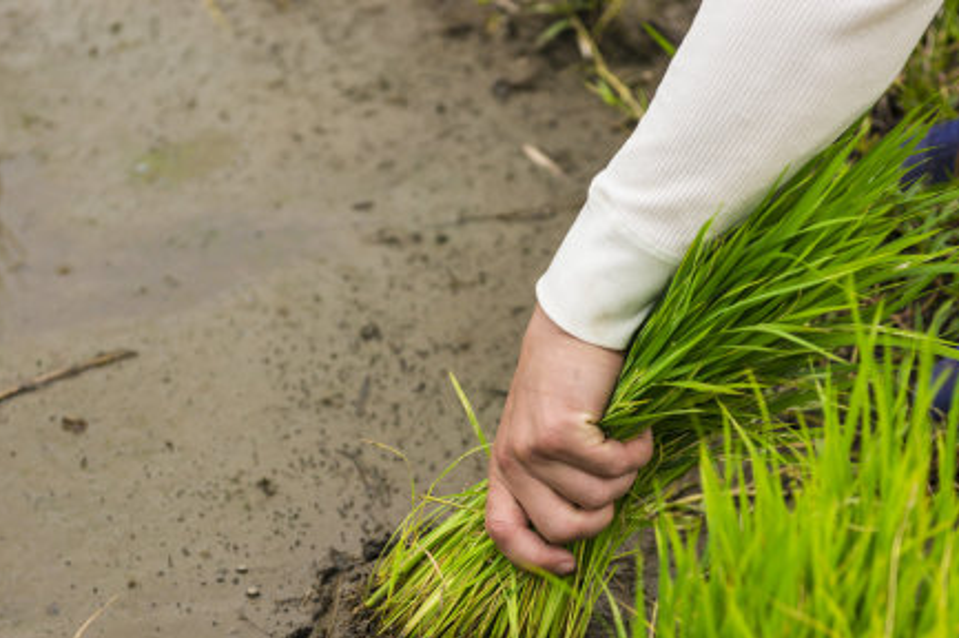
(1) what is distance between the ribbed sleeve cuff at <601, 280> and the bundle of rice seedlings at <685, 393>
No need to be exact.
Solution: 76 mm.
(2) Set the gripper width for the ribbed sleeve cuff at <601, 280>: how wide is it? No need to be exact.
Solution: 66 mm.
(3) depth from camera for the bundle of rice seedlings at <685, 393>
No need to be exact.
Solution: 943 mm.
